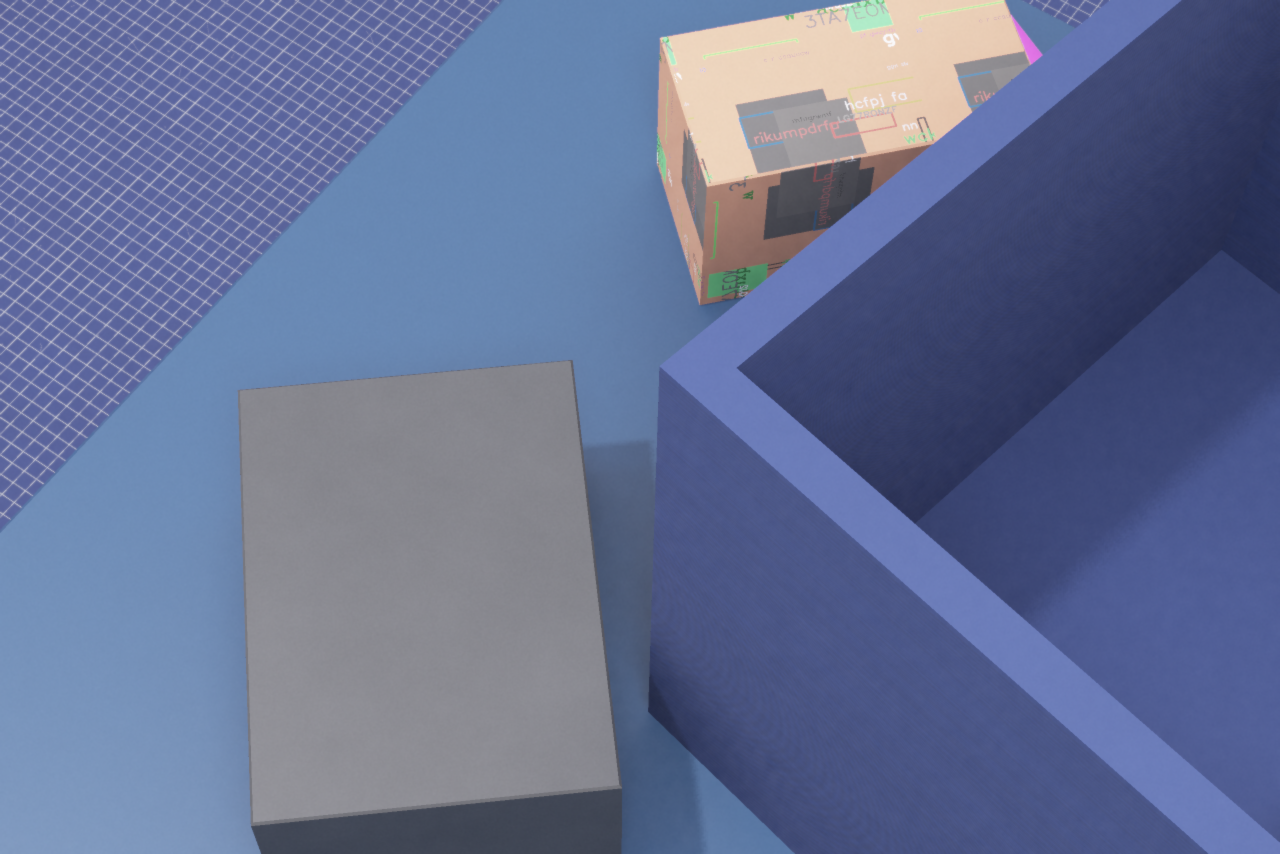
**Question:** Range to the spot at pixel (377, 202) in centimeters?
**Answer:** ~89.1 cm

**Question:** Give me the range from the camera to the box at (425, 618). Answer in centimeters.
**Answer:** ~72.6 cm

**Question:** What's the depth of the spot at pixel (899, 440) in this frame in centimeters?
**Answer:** ~74.1 cm

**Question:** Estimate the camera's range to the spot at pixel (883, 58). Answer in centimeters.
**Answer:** ~83.3 cm

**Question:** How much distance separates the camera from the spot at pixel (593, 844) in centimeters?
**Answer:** ~73.7 cm

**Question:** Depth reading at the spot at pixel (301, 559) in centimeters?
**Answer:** ~73.6 cm

